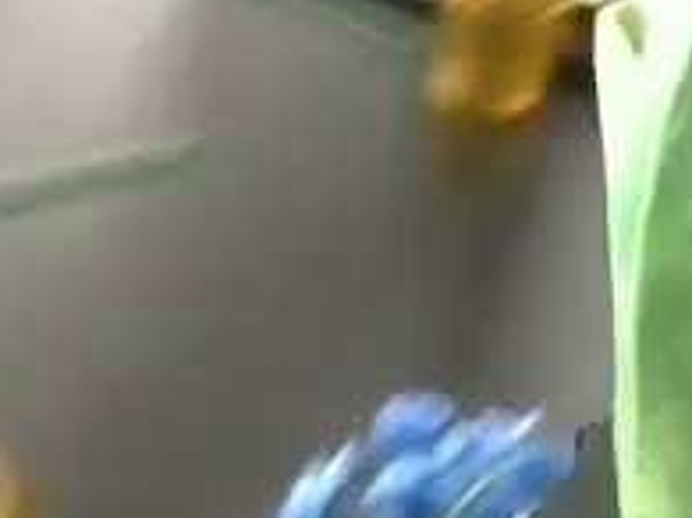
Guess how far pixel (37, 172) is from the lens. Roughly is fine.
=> 59 centimeters.
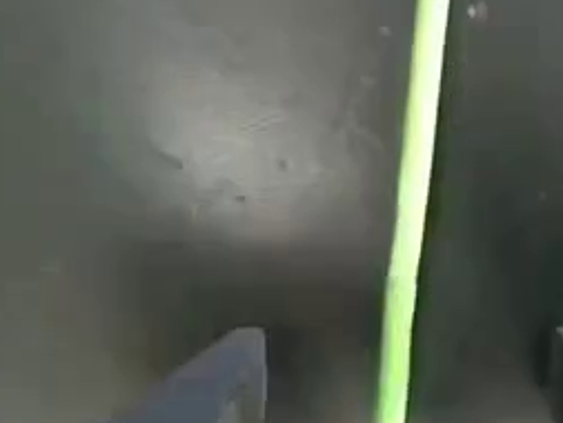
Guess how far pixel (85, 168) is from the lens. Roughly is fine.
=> 13 centimeters.
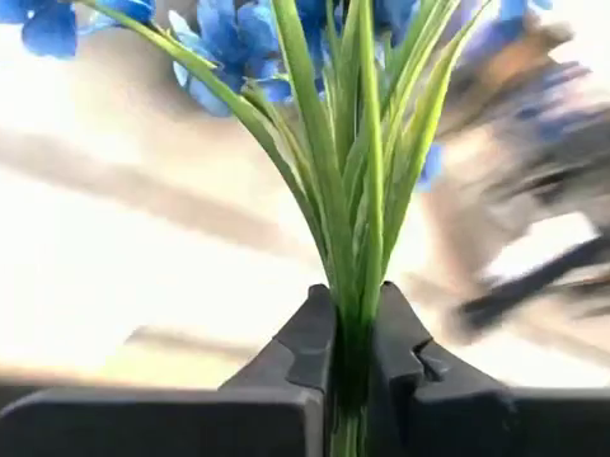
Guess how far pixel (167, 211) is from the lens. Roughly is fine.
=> 44 centimeters.
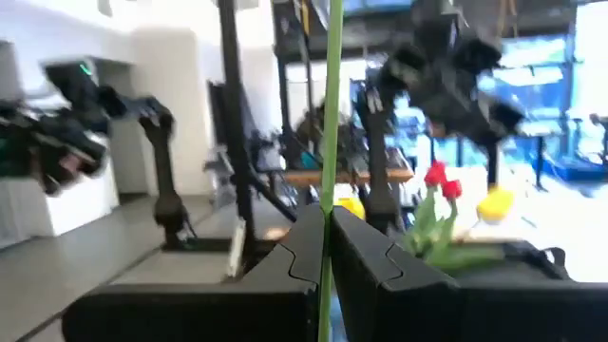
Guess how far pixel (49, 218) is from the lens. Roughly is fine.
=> 357 centimeters.
